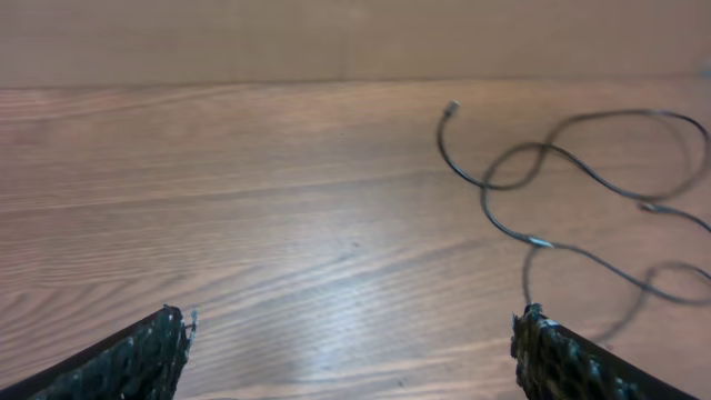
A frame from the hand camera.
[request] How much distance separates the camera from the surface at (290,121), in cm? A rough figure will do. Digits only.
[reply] 48
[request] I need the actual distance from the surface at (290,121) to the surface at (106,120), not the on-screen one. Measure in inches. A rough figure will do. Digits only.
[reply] 9
